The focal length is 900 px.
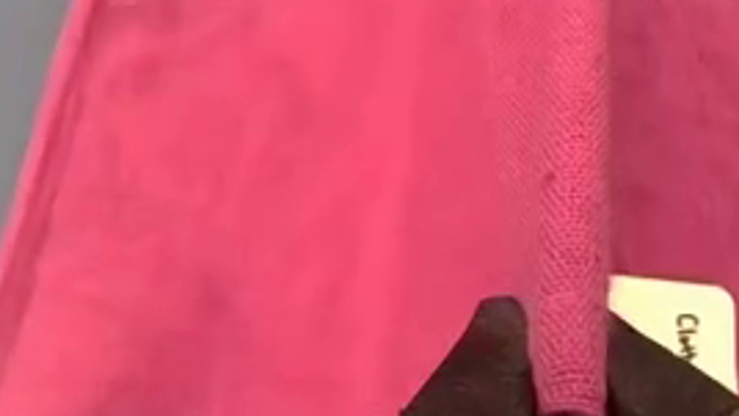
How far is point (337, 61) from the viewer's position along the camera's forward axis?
0.257m

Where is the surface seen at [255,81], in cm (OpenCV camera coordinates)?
(-3.2, -3.6, 25.7)

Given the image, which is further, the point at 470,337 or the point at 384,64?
the point at 384,64

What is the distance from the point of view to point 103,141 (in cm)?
24.9

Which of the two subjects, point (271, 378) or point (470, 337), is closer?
point (470, 337)

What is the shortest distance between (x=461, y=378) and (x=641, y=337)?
0.022 meters

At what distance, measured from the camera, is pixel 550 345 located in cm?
9.1

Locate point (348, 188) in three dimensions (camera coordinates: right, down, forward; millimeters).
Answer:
(-5, -5, 237)

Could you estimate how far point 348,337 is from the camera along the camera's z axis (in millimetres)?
218

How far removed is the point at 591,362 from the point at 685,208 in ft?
0.516

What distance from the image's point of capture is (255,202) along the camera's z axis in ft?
0.782

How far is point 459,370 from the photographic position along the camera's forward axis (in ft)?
0.274

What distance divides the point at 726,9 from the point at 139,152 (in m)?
0.175

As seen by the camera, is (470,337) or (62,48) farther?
(62,48)

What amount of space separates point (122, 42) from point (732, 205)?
0.581ft

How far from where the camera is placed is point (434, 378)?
0.269 ft

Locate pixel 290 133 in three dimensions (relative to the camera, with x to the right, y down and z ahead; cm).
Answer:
(-2.1, -2.0, 24.8)

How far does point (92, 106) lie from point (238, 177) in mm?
48

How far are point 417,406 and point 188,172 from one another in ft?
0.581

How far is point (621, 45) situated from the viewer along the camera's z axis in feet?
0.829

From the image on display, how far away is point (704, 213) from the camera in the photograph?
22.8cm
